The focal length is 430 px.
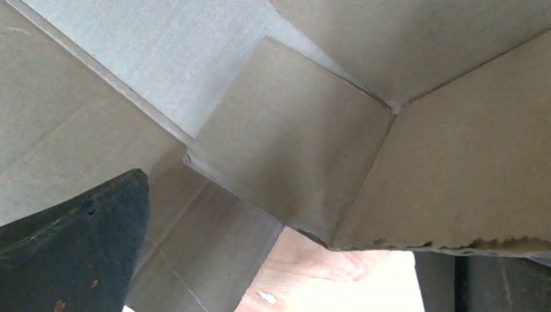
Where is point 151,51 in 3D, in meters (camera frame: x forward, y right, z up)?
(0.160, -0.046, 0.040)

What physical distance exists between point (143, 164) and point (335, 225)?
7.4cm

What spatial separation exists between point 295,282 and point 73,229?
0.111m

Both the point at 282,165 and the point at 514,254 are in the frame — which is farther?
the point at 282,165

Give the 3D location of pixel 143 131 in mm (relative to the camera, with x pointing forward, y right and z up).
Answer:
(162, -49, 10)

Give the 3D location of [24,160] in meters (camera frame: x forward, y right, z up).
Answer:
(0.153, -0.088, -0.002)

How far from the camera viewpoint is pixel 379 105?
0.148 m

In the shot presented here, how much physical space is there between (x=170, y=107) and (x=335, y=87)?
0.205 feet

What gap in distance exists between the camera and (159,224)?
15.4 cm

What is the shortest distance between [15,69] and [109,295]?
9.4 cm

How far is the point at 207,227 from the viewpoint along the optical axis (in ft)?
0.518

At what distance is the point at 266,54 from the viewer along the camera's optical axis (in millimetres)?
151

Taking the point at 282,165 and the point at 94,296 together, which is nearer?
the point at 94,296

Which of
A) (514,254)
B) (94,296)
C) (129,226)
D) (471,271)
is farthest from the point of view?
(129,226)

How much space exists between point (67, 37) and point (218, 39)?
0.193 feet

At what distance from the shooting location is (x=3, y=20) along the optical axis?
6.37 inches

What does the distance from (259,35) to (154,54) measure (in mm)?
40

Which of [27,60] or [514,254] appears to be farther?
[27,60]

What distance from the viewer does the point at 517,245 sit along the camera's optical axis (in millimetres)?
66

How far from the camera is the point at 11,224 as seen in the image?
0.326 feet

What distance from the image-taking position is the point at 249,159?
141 mm

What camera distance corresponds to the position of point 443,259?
108 mm

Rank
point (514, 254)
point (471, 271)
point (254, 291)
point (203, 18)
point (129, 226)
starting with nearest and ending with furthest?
point (514, 254), point (471, 271), point (129, 226), point (203, 18), point (254, 291)
